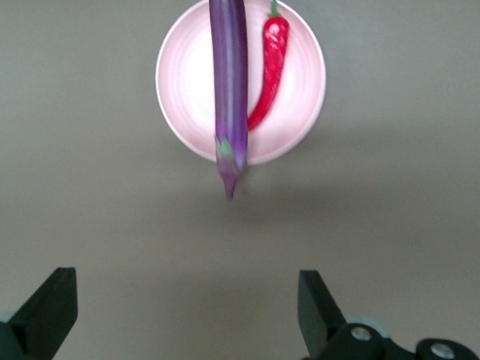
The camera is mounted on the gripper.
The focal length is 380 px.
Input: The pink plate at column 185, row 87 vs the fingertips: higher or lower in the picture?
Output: higher
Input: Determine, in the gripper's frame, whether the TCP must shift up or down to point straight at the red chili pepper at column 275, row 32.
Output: up
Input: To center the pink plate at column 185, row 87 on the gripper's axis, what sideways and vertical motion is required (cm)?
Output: left: 2.4 cm / up: 9.4 cm
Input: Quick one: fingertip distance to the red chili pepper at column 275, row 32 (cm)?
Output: 32.0 cm
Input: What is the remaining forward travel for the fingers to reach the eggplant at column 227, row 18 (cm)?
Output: 23.6 cm
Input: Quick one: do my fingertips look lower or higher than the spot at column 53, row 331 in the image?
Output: higher
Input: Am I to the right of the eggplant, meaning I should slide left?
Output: no
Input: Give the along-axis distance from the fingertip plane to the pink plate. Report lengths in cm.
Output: 30.7 cm
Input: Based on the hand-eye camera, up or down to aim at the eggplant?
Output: up
